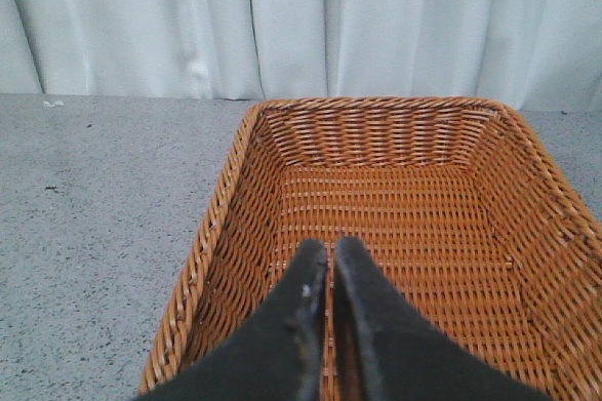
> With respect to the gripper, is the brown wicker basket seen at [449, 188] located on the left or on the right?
Right, no doubt.
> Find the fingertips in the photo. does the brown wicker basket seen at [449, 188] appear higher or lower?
In the photo, the brown wicker basket seen at [449, 188] appears higher than the fingertips.
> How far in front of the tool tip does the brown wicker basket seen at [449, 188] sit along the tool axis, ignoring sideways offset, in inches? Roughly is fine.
That'd be 12 inches.
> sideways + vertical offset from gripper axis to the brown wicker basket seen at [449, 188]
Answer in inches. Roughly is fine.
Move 4 inches right and 4 inches down.
